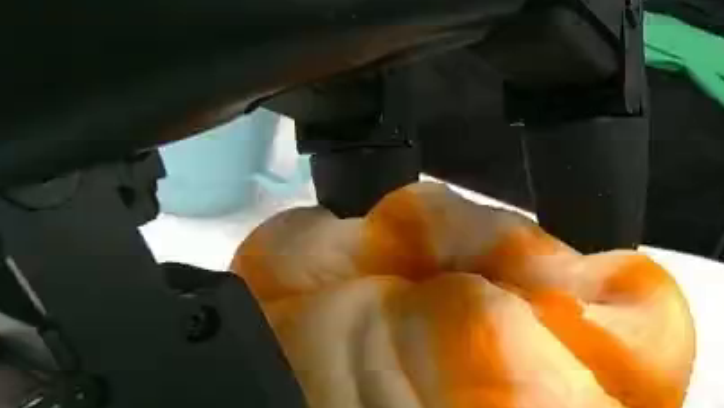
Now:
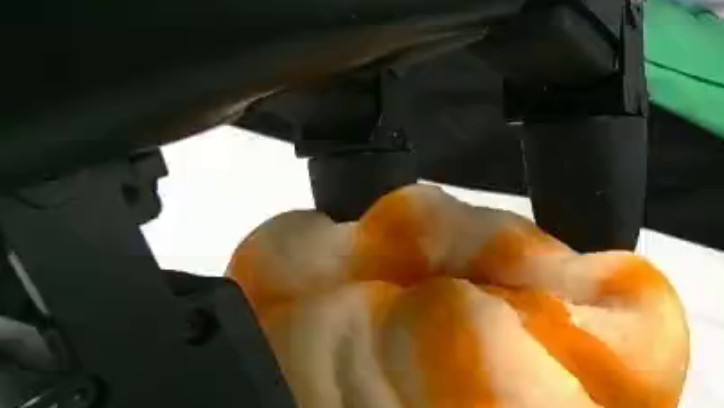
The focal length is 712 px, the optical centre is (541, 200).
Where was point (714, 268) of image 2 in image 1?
out of view
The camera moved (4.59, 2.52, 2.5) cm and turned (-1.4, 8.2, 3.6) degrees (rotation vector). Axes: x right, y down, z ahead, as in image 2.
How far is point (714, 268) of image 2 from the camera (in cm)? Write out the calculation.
Same point in image 1: out of view, so can't triangulate
Depth ≈ 55.9 cm
